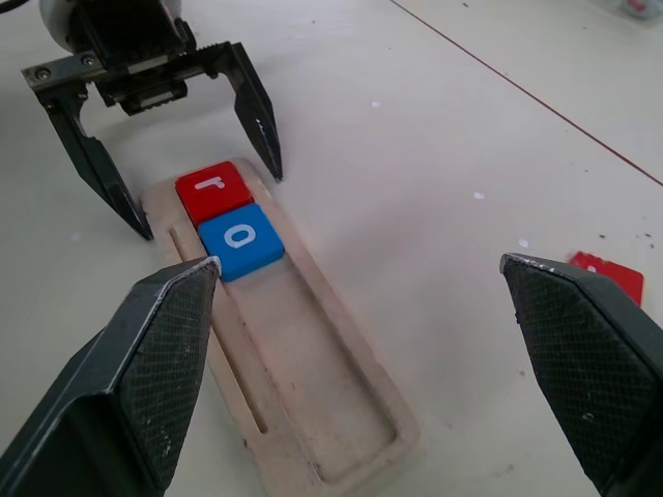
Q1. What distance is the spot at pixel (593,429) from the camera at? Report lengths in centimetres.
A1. 6.7 centimetres

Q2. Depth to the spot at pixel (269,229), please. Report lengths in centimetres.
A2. 19.8 centimetres

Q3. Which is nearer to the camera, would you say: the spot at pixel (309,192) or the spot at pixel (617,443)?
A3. the spot at pixel (617,443)

